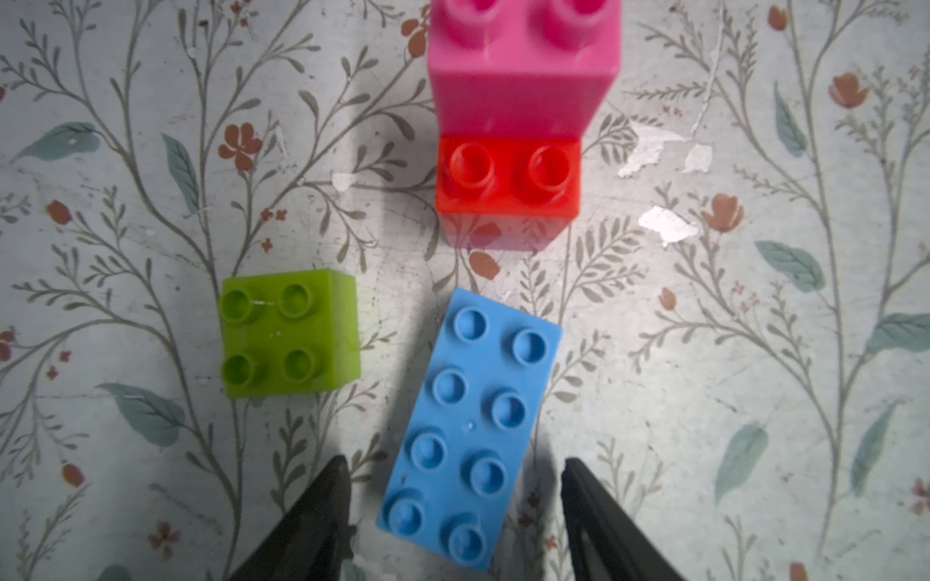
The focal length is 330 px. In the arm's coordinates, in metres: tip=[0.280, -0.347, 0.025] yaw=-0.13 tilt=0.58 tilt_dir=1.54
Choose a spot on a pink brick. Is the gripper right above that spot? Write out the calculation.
Pink brick: at (523, 75)
Where the gripper would land: (465, 474)
Gap right in the image ~ 0.013 m
Gap up in the image ~ 0.079 m
Image right, in the arm's axes = (cos(yaw), sin(yaw)) = (cos(-0.13), sin(-0.13)) = (0.992, -0.130)
Image up, in the arm's axes = (-sin(yaw), cos(yaw)) = (0.130, 0.992)
Move = gap right * image right + gap up * image up = 0.013 * (0.992, -0.130) + 0.079 * (0.130, 0.992) = (0.023, 0.077) m
Target = tip + move = (0.280, -0.347) + (0.023, 0.077) = (0.303, -0.270) m
Distance to move = sqrt(0.023**2 + 0.077**2) = 0.080 m
Lined up (within 0.02 m)? 0.080 >= 0.02, so no
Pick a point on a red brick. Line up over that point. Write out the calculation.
Red brick: at (507, 176)
Where the gripper would land: (465, 474)
Gap right in the image ~ 0.012 m
Gap up in the image ~ 0.071 m
Image right, in the arm's axes = (cos(yaw), sin(yaw)) = (cos(-0.13), sin(-0.13)) = (0.992, -0.130)
Image up, in the arm's axes = (-sin(yaw), cos(yaw)) = (0.130, 0.992)
Move = gap right * image right + gap up * image up = 0.012 * (0.992, -0.130) + 0.071 * (0.130, 0.992) = (0.021, 0.069) m
Target = tip + move = (0.280, -0.347) + (0.021, 0.069) = (0.301, -0.278) m
Distance to move = sqrt(0.021**2 + 0.069**2) = 0.072 m
Lined up before moving (within 0.02 m)? 0.072 >= 0.02, so no
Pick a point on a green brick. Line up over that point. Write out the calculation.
Green brick: at (288, 335)
Where the gripper would land: (465, 474)
Gap right in the image ~ -0.047 m
Gap up in the image ~ 0.038 m
Image right, in the arm's axes = (cos(yaw), sin(yaw)) = (cos(-0.13), sin(-0.13)) = (0.992, -0.130)
Image up, in the arm's axes = (-sin(yaw), cos(yaw)) = (0.130, 0.992)
Move = gap right * image right + gap up * image up = -0.047 * (0.992, -0.130) + 0.038 * (0.130, 0.992) = (-0.042, 0.044) m
Target = tip + move = (0.280, -0.347) + (-0.042, 0.044) = (0.238, -0.303) m
Distance to move = sqrt((-0.042)**2 + 0.044**2) = 0.061 m
Lined up before moving (within 0.02 m)? 0.061 >= 0.02, so no
